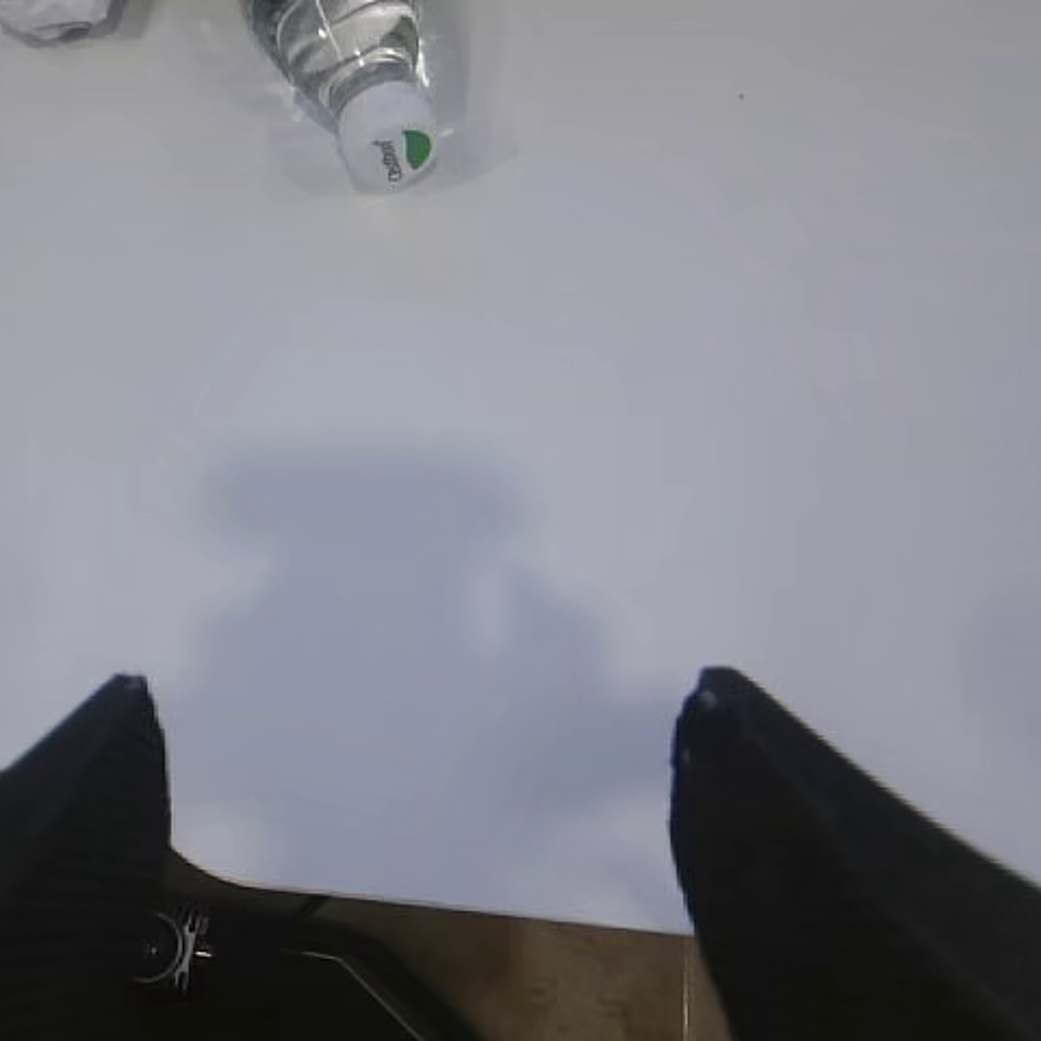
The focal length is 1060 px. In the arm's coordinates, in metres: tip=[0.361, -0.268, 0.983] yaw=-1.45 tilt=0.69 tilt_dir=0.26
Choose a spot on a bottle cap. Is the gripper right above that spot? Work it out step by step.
Bottle cap: at (387, 142)
Spot straight below the gripper: (476, 734)
Gap right in the image ≈ -0.024 m
Gap up in the image ≈ 0.188 m
Image right, in the arm's axes = (cos(yaw), sin(yaw)) = (cos(-1.45), sin(-1.45)) = (0.121, -0.993)
Image up, in the arm's axes = (-sin(yaw), cos(yaw)) = (0.993, 0.121)
Move = gap right × image right + gap up × image up = -0.024 × (0.121, -0.993) + 0.188 × (0.993, 0.121) = (0.184, 0.047) m
Target = tip + move = (0.361, -0.268) + (0.184, 0.047) = (0.545, -0.221) m
Distance to move = √(0.184² + 0.047²) = 0.190 m
Lined up (within 0.02 m)? 0.190 ≥ 0.02, so no
